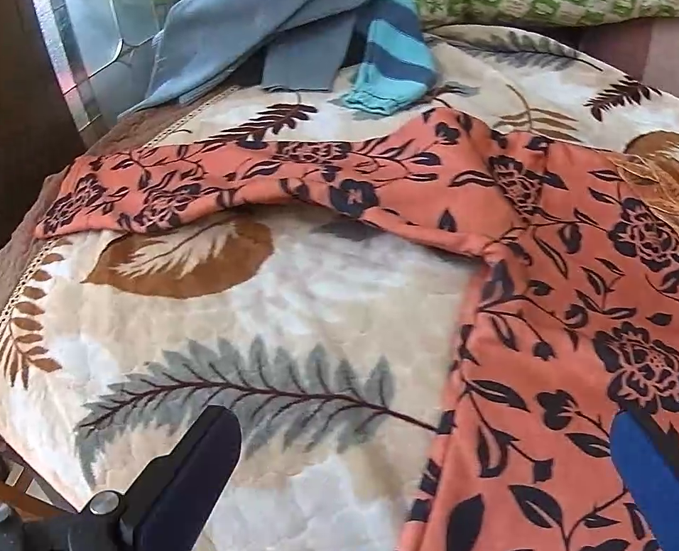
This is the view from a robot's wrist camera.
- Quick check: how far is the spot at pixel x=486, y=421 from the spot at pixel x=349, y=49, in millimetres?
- 473 mm or so.
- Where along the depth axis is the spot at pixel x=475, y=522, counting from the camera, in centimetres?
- 18 cm, roughly.
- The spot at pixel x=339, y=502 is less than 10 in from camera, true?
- Yes
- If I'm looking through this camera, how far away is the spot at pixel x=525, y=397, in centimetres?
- Depth: 21 cm.
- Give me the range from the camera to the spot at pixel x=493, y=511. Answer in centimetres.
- It's roughly 18 cm from the lens.
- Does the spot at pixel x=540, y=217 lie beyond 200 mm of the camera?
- Yes
